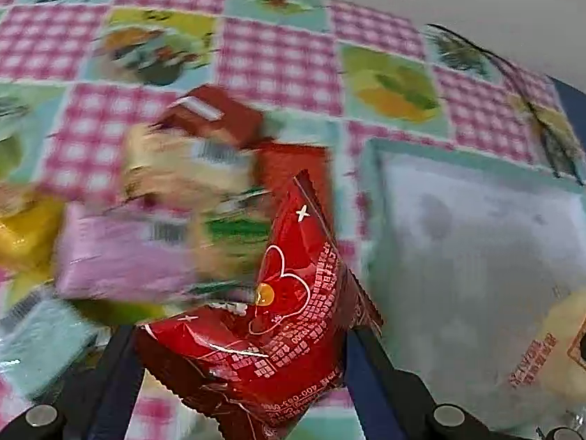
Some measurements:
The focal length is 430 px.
Query: Taking image rows numbered from the bottom, is the row of the red packet @ (248,366) minus the row of the yellow packet @ (8,221) negative or positive?
Result: Negative
Query: With a dark bar growing down from the image's top, would the red packet @ (248,366) stay uncovered longer than the yellow packet @ (8,221)?
Result: Yes
Query: Suppose the pink packet @ (124,256) gets nudged to the left in the picture; would it end up more centred?
Result: No
Query: Dragging both straight at the camera, does the red packet @ (248,366) reach it before the pink packet @ (124,256)?
Result: Yes
Query: Picture this frame reflected across its vertical center line. On which side of the pink packet @ (124,256), right or left, does the yellow packet @ (8,221) land?
Result: Right
Query: In a re-render with exponential distance fog, which would show weaker contrast, the red packet @ (248,366) or the pink packet @ (124,256)?
Result: The pink packet
